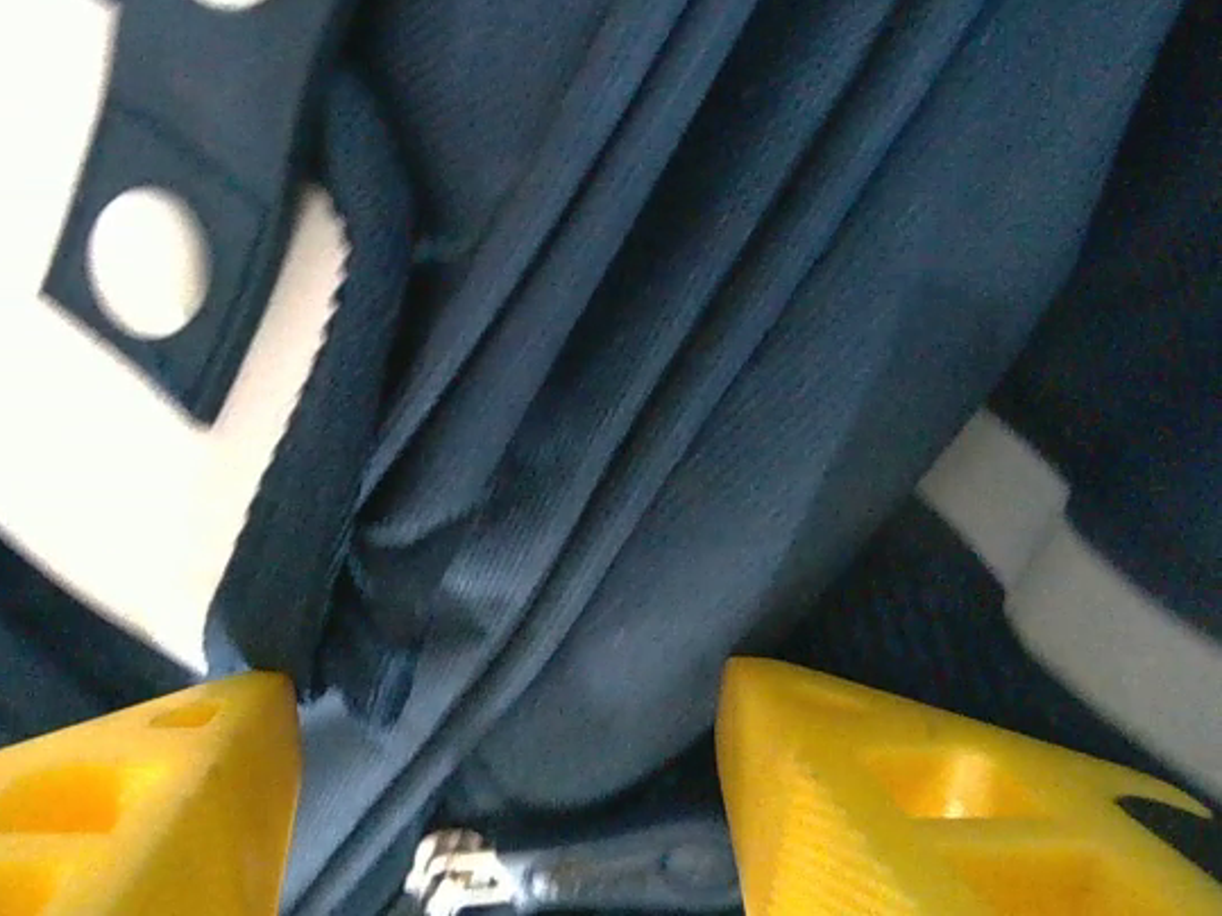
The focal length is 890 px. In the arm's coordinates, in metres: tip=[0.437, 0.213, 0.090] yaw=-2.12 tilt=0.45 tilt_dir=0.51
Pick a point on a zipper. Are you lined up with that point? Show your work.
Zipper: pixel (554, 876)
Where the gripper would land: (509, 708)
Gap right in the image: about 0.006 m
Gap up in the image: about -0.019 m
Image right, in the arm's axes = (cos(yaw), sin(yaw)) = (cos(-2.12), sin(-2.12)) = (-0.522, -0.853)
Image up, in the arm's axes = (-sin(yaw), cos(yaw)) = (0.853, -0.522)
Move = gap right * image right + gap up * image up = 0.006 * (-0.522, -0.853) + (-0.019) * (0.853, -0.522) = (-0.019, 0.005) m
Goal = tip + move = (0.437, 0.213) + (-0.019, 0.005) = (0.418, 0.218) m
Length of the move = sqrt((-0.019)^2 + 0.005^2) = 0.01965 m
Lined up (within 0.02 m)? 0.01965 < 0.02, so yes
